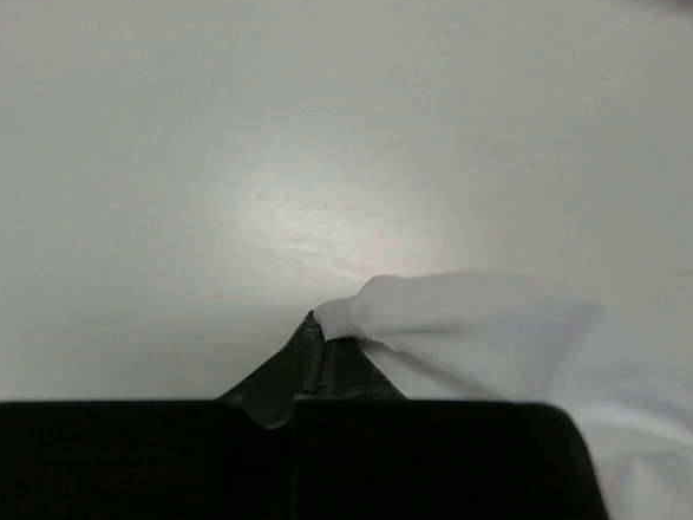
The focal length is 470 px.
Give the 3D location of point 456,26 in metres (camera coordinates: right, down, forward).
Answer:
(0.088, -0.186, 0.373)

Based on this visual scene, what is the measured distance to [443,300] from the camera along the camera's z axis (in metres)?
0.35

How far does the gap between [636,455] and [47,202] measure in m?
0.49

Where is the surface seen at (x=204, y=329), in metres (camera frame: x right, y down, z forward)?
(-0.104, 0.051, 0.339)

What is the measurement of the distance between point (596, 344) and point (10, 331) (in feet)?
1.45

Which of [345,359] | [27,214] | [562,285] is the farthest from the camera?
[562,285]

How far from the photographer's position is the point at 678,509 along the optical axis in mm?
364

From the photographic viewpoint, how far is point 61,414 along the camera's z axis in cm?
3.4

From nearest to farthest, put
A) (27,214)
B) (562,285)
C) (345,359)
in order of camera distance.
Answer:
(345,359), (27,214), (562,285)

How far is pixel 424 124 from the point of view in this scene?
0.37m

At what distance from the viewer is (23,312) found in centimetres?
32.6

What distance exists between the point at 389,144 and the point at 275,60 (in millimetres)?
107

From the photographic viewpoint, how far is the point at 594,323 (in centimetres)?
37.2

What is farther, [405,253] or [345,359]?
[405,253]

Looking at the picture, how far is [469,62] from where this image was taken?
1.222 ft

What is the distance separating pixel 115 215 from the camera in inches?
13.22

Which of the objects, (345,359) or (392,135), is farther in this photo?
(392,135)

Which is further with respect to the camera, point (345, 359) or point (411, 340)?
point (411, 340)

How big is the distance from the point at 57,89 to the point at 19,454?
0.38 meters

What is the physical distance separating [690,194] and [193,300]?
417mm

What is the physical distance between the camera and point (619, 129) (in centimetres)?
38.6

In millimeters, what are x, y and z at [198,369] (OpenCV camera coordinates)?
(-108, 80, 338)

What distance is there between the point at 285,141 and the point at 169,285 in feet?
0.45
